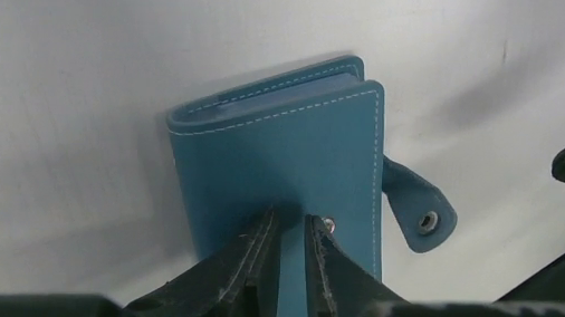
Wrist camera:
find the forward offset of the card holder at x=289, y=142 from the fingertips along the gripper's axis
Answer:
about 1.5 centimeters
Does the hand's line of travel pass the card holder at a distance of 4.1 centimeters or less?
Answer:
yes
